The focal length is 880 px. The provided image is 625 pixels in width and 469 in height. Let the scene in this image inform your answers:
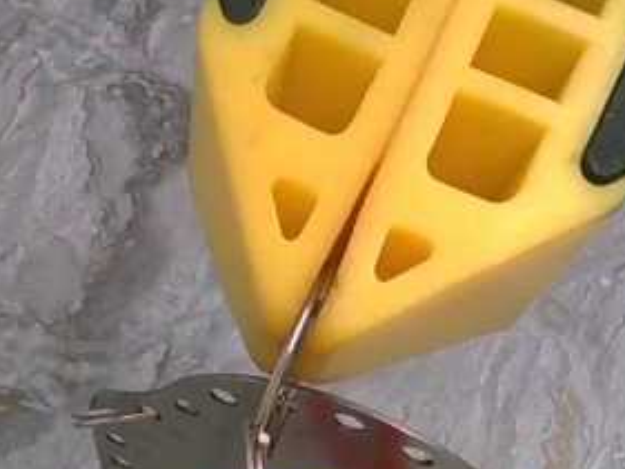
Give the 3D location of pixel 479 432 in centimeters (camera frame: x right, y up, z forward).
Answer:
(7.3, -8.7, 39.2)

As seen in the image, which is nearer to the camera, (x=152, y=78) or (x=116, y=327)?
(x=116, y=327)

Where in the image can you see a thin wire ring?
(281, 394)

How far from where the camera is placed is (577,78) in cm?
9.6

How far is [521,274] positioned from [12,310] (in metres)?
0.421

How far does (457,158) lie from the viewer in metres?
0.101

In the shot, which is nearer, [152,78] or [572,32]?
[572,32]

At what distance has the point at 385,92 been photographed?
9.5 cm

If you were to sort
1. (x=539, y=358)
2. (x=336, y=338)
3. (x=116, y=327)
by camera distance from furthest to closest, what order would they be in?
1. (x=116, y=327)
2. (x=539, y=358)
3. (x=336, y=338)

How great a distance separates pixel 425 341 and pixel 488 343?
32.5cm

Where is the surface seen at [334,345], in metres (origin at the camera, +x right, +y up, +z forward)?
(0.002, -0.011, 0.092)

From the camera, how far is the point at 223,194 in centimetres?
9.7

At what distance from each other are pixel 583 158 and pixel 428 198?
0.056 ft

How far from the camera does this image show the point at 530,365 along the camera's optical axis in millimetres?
411

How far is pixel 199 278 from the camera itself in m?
0.471

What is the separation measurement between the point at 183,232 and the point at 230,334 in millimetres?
79

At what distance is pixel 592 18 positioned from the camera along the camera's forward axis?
97 mm

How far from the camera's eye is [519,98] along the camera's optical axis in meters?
0.095
